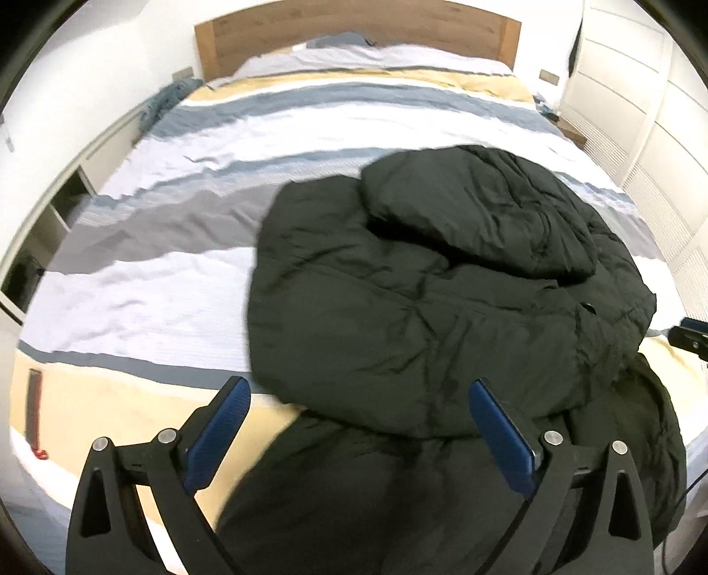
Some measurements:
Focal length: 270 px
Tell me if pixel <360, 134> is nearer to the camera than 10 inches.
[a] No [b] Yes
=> a
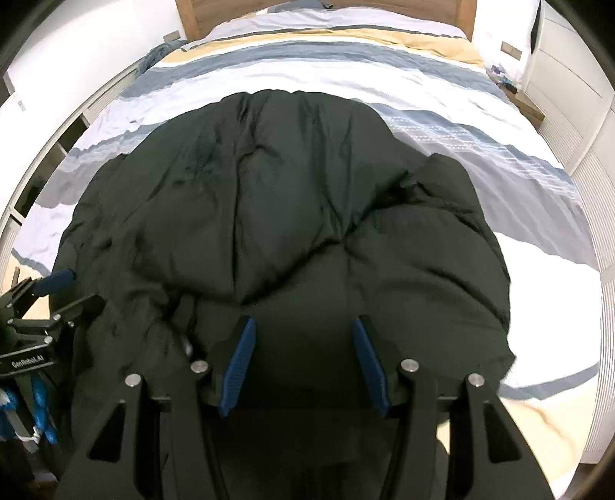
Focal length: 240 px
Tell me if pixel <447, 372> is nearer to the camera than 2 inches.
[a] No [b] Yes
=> a
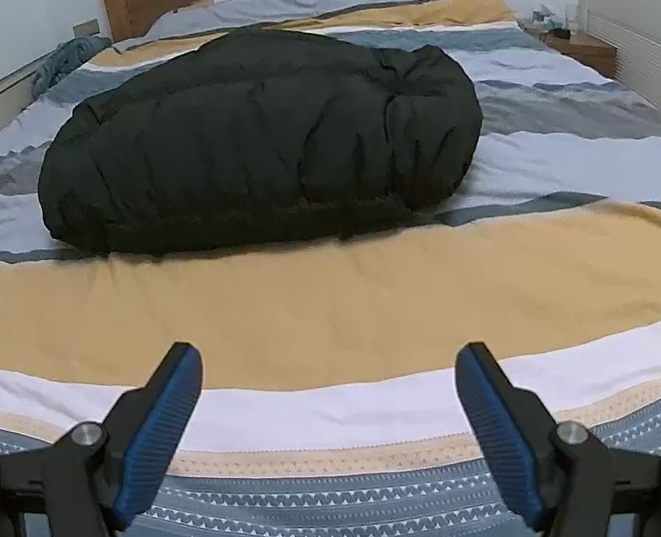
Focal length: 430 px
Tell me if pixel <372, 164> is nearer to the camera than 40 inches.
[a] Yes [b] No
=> a
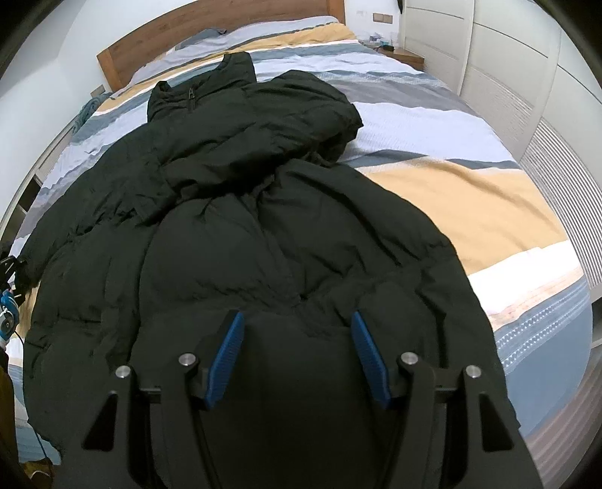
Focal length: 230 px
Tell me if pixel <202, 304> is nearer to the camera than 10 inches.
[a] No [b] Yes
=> b
